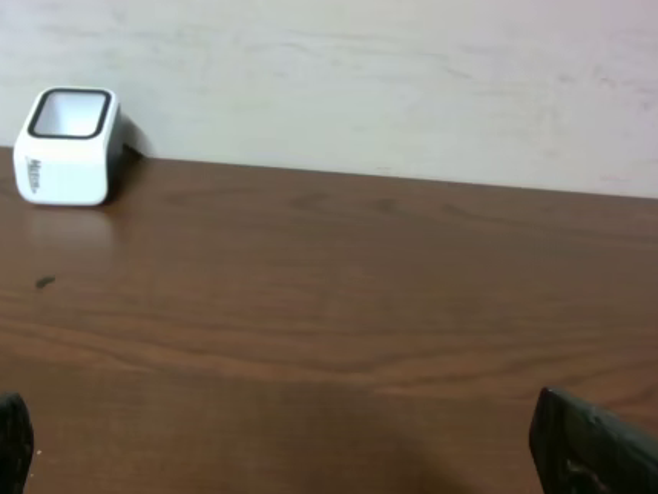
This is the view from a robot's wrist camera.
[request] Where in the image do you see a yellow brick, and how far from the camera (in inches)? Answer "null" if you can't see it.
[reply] null
